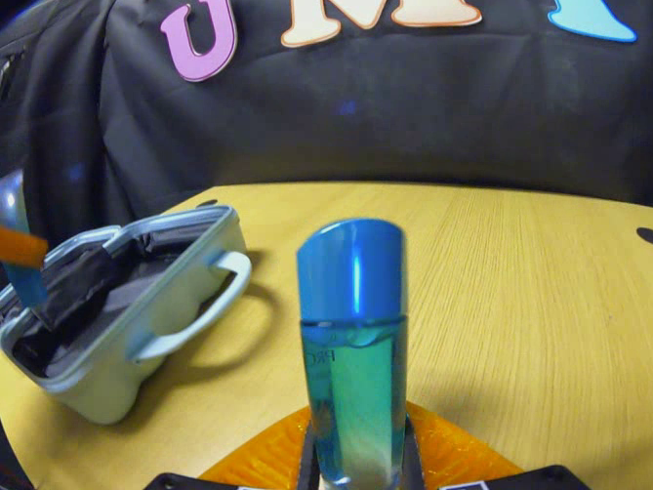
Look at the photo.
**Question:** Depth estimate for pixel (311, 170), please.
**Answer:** about 65.9 cm

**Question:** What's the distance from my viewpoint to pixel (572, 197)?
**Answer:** about 41.7 cm

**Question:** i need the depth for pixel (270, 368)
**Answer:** about 23.4 cm

